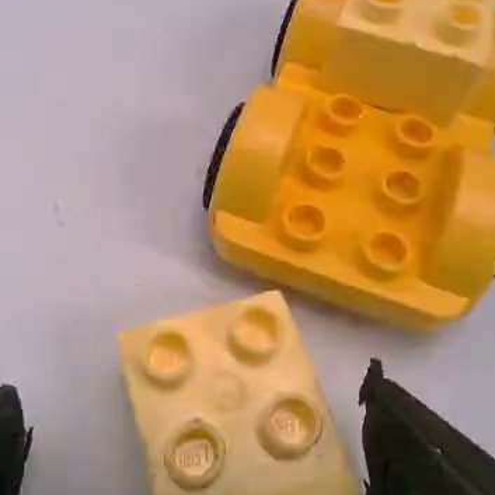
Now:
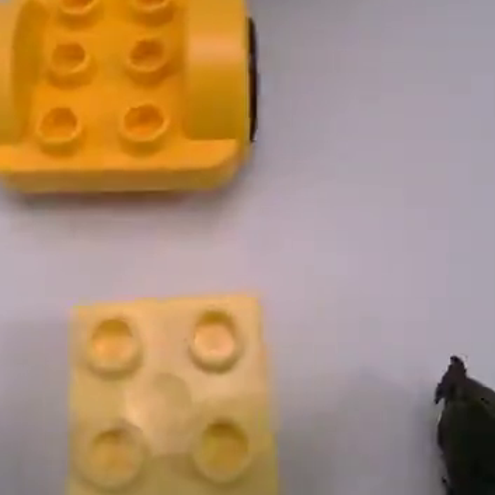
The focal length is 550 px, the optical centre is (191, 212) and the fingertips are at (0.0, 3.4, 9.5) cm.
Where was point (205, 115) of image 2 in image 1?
[451, 266]
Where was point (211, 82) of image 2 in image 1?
[470, 237]
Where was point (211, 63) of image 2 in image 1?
[476, 221]
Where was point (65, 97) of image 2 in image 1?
[314, 197]
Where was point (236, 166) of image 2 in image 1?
[456, 322]
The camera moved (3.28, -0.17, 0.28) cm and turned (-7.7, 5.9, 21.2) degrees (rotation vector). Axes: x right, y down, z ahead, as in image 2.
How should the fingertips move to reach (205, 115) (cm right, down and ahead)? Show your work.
Match in image 1: (451, 266)
Lens distortion: small
With the camera's turn undone = (451, 266) rotated by (7.7, -5.9, -21.2) degrees = (376, 109)
Parallax in x = 376 − 205 = 171 px
Pixels from centre = 376 − 191 = 185 px
Depth = (focal length × move right − pixels from centre × move ahead) / parallax = (550 × 3.28 − 185 × 0.28) / 171 = (1804 − 51.8) / 171 = 1752.2 / 171 = 10.2 cm
Right of the camera = (x − centre x) × depth / focal length = (205 − 191) × 10.2 / 550 = 0.3 cm
Down from the camera = (y − centre y) × depth / focal length = (115 − 212) × 10.2 / 550 = -1.8 cm
Offset = (right, down, depth) − fingertips = (0.3, -1.8, 10.2) − (0.0, 3.4, 9.5) = (0.3, -5.2, 0.7) cm
Between the fingers? no
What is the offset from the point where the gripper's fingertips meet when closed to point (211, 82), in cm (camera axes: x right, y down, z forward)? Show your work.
Match in image 1: (470, 237)
Lens distortion: small
With the camera's turn undone = (470, 237) rotated by (7.7, -5.9, -21.2) degrees = (384, 75)
Parallax in x = 384 − 211 = 173 px
Pixels from centre = 384 − 191 = 193 px
Depth = (focal length × move right − pixels from centre × move ahead) / parallax = (550 × 3.28 − 193 × 0.28) / 173 = (1804 − 54.04) / 173 = 1749.96 / 173 = 10.1 cm
Right of the camera = (x − centre x) × depth / focal length = (211 − 191) × 10.1 / 550 = 0.4 cm
Down from the camera = (y − centre y) × depth / focal length = (82 − 212) × 10.1 / 550 = -2.4 cm
Offset = (right, down, depth) − fingertips = (0.4, -2.4, 10.1) − (0.0, 3.4, 9.5) = (0.4, -5.8, 0.6) cm
Between the fingers? no
